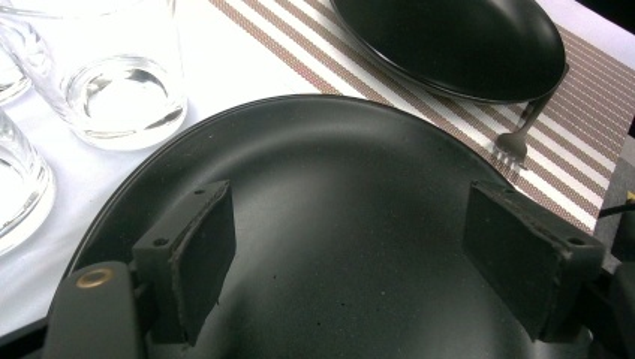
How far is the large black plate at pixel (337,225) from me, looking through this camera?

6 in

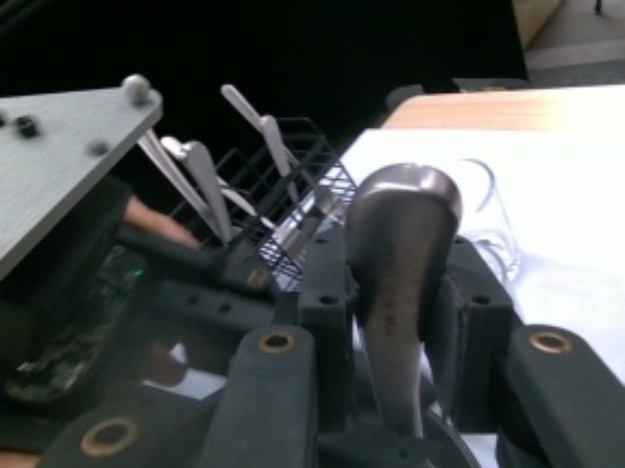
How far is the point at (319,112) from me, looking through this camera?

62 in

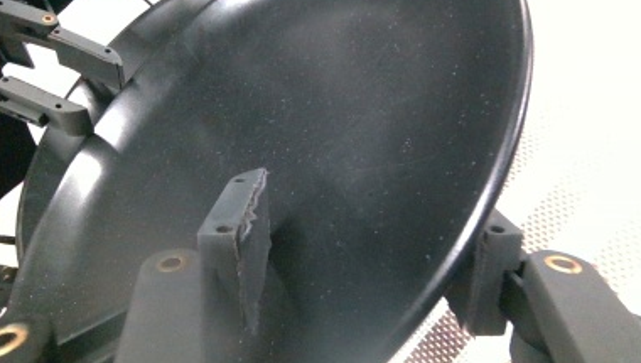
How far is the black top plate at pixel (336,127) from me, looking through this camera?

6 in

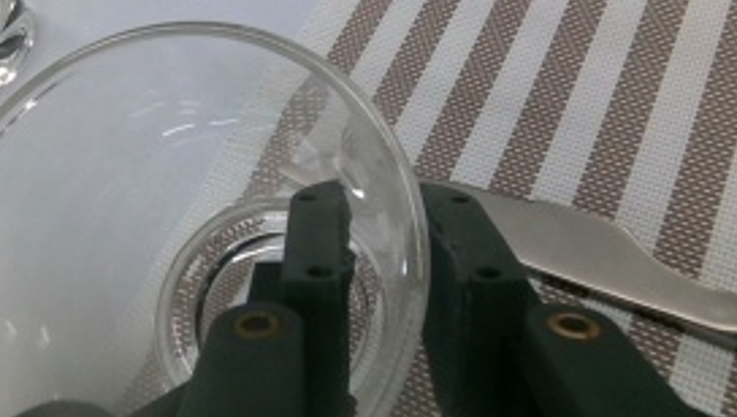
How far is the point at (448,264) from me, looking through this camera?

3 in

